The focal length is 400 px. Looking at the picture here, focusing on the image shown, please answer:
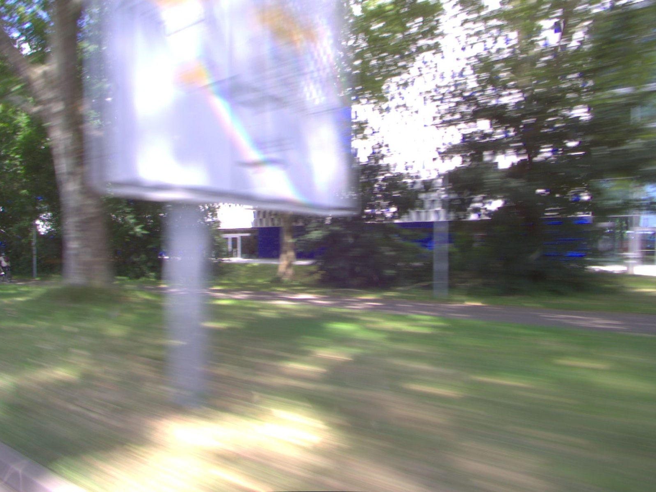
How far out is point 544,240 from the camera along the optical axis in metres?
14.1

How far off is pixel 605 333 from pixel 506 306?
16.7 ft

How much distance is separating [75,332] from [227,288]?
10.9 metres

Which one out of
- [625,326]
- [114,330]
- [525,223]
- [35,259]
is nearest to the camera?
[114,330]

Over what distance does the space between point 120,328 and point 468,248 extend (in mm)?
14212

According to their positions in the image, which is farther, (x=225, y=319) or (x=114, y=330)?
(x=225, y=319)

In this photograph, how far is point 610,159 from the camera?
44.3 feet

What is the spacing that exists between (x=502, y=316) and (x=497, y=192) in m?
4.89

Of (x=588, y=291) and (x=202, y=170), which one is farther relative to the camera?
(x=588, y=291)

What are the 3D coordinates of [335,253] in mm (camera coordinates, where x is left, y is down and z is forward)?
(-346, 362, 18504)

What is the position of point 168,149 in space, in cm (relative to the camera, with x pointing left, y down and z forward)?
(132, -76, 329)

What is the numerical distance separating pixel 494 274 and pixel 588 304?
9.12 ft

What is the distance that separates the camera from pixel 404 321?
756 centimetres

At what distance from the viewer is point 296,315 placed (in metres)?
7.80

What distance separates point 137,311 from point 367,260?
36.3ft

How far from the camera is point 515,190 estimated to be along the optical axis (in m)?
13.8

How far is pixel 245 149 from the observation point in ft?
13.2

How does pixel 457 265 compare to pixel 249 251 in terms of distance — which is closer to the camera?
pixel 457 265

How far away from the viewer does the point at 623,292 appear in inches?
582

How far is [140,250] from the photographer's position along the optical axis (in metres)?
26.0

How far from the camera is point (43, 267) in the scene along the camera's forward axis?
31103 mm

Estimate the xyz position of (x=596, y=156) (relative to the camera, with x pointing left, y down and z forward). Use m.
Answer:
(-8.89, -2.85, 13.69)

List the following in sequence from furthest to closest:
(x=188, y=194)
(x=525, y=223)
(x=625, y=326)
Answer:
(x=525, y=223) > (x=625, y=326) > (x=188, y=194)
